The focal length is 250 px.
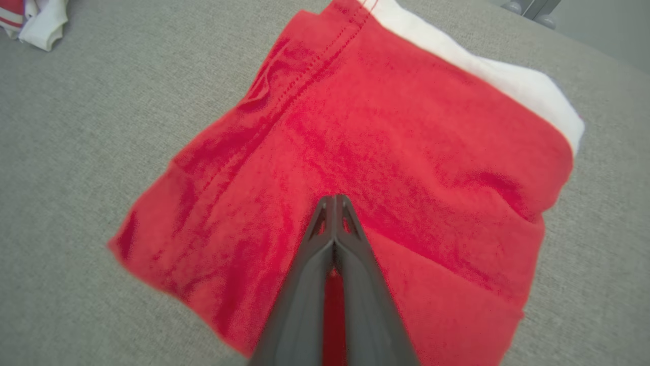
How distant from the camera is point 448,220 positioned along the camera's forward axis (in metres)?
0.116

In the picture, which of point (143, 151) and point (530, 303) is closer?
point (530, 303)

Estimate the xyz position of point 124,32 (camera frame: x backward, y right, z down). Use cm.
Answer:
(-19.8, -16.4, -12.3)

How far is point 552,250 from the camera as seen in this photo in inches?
5.55

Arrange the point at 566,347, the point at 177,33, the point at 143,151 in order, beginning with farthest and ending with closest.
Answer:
1. the point at 177,33
2. the point at 143,151
3. the point at 566,347

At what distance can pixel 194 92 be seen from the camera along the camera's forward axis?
0.175m

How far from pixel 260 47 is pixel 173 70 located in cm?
6.7

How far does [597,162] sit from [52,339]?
0.359 meters

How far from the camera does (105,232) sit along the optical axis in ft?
0.477

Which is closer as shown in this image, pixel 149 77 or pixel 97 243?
pixel 97 243

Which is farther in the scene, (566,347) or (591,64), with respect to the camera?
(591,64)

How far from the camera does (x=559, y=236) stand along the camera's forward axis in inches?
5.67

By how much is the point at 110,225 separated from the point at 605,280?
0.957ft

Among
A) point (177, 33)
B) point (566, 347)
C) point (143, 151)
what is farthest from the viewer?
point (177, 33)

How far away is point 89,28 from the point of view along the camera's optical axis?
0.201 m

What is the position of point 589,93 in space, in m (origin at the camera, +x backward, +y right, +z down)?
(-0.191, 0.212, -0.072)

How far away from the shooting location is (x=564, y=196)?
15.3cm

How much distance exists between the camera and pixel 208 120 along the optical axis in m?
0.167

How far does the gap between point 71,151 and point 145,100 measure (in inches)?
2.33

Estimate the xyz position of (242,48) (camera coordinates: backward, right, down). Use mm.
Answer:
(-191, -63, -103)

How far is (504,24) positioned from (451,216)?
0.217 meters

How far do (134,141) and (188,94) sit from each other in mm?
47

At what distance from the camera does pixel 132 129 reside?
0.166m
